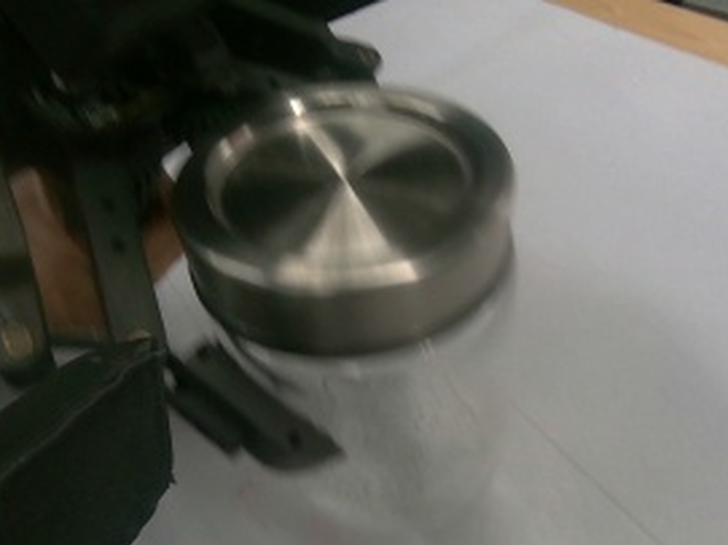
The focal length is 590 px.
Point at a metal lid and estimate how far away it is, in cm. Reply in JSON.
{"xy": [342, 202], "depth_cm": 11.2}
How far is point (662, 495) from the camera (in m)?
0.22
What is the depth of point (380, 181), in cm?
11.6
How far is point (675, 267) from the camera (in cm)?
29.6
